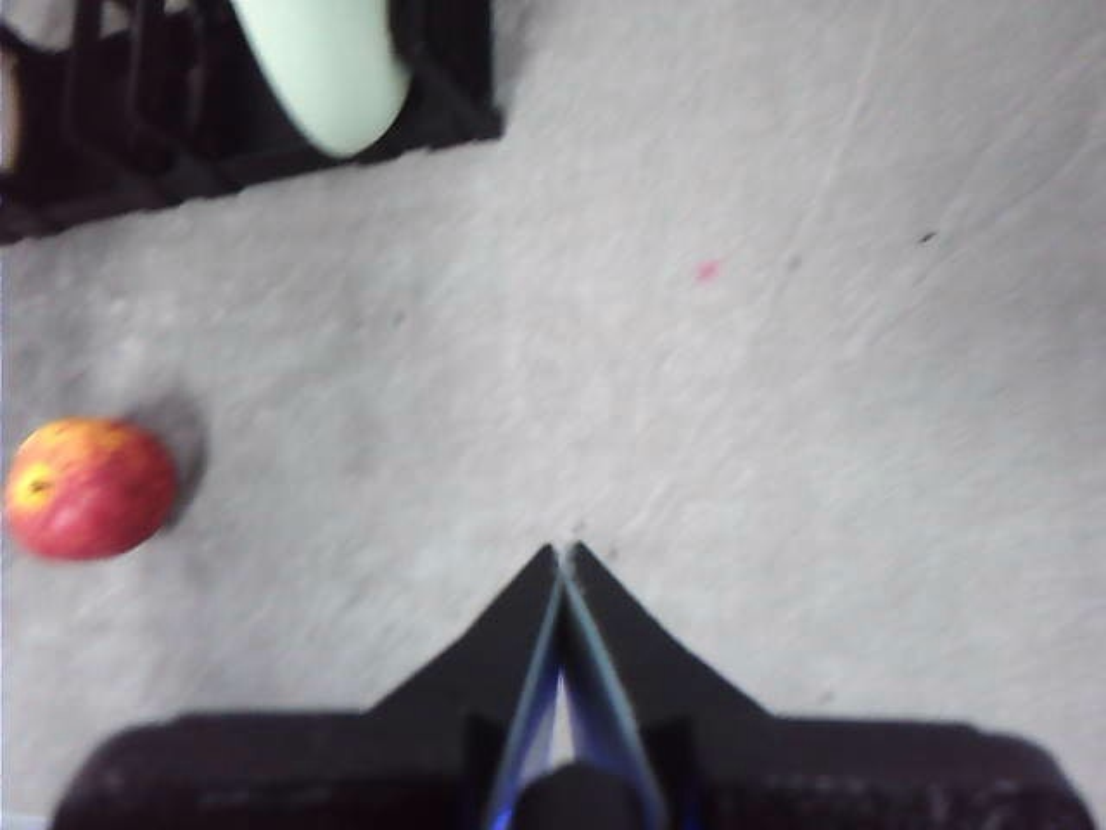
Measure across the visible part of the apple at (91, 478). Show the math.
Real size ≈ 7.1 cm
Edges: (91, 419), (91, 559)
Size in pixels = 559 - 419 = 140 px
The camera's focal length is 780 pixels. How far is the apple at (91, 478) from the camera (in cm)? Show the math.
Depth = focal length · real size / size in pixels = 780 · 7.1 / 140 = 39.6 cm
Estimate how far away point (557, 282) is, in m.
0.373
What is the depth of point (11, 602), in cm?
47.0
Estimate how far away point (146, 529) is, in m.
0.410
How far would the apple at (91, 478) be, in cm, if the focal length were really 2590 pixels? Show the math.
Depth = focal length · real size / size in pixels = 2590 · 7.1 / 140 = 131.3 cm
